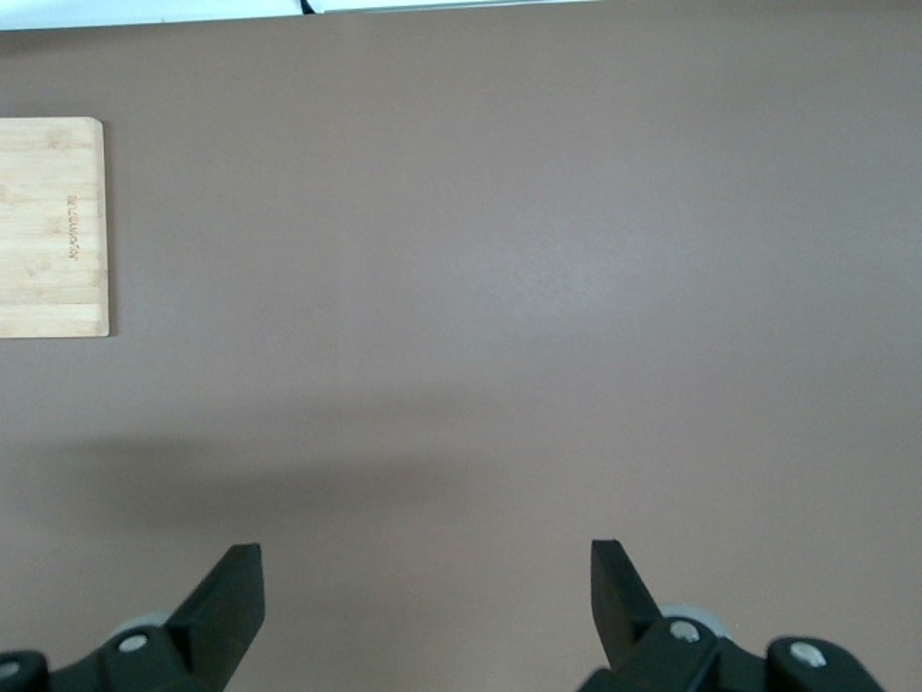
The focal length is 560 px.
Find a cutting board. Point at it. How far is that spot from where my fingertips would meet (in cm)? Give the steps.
Where the fingertips would meet: pixel (427, 551), depth ≈ 16.4 cm
Cutting board: pixel (52, 172), depth ≈ 60.3 cm
Ahead = object depth - fingertip depth = 60.3 - 16.4 = 43.9 cm
Right of the fingertips ≈ -43.9 cm
Down from the fingertips ≈ -25.2 cm
Total distance = √(ahead² + right² + down²) = √(43.9² + (-43.9)² + (-25.2)²) = 67.0 cm
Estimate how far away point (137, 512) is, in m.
0.629
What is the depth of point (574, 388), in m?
0.616
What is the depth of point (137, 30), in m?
0.610
